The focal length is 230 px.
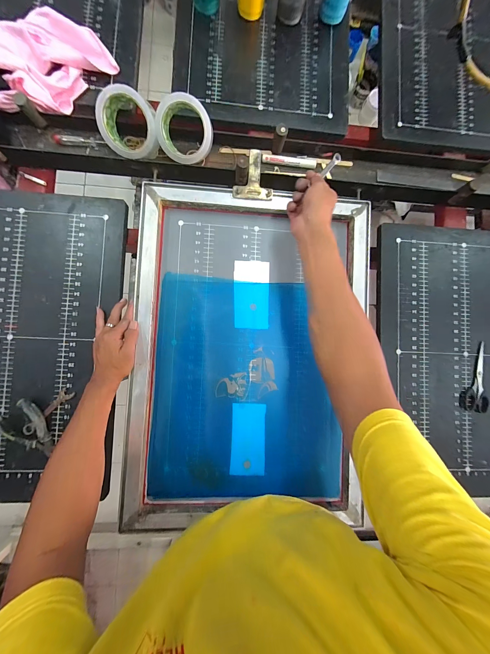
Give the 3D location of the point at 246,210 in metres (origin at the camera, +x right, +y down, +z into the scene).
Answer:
(0.004, -0.244, 0.484)

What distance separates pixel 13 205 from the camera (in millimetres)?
464

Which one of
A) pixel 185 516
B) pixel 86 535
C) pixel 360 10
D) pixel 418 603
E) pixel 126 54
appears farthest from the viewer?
pixel 360 10

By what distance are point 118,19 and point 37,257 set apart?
552 millimetres

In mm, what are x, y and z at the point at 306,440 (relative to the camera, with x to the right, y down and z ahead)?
(129, 240, 489)

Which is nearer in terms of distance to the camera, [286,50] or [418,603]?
[418,603]

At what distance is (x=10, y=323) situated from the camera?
17.87 inches

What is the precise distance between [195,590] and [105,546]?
130.7 centimetres

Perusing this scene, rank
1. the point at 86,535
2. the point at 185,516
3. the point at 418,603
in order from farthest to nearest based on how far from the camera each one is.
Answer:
the point at 185,516 > the point at 86,535 > the point at 418,603

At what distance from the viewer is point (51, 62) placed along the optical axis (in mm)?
467

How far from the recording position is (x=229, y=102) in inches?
20.12

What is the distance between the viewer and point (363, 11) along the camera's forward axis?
1.46m

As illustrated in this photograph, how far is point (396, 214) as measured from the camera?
1.46 meters

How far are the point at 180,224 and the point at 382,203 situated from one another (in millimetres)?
1438

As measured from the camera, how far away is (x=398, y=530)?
0.20 m

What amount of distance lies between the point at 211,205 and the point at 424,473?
0.52 metres

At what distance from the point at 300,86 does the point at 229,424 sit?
2.520ft

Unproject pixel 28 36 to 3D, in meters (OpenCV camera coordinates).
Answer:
(-0.422, -0.567, 0.451)

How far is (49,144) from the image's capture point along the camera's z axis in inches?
18.67

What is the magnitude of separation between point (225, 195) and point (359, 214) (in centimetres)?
28.7

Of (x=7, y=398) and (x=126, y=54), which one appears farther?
(x=126, y=54)

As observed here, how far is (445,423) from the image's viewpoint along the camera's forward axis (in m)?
0.51
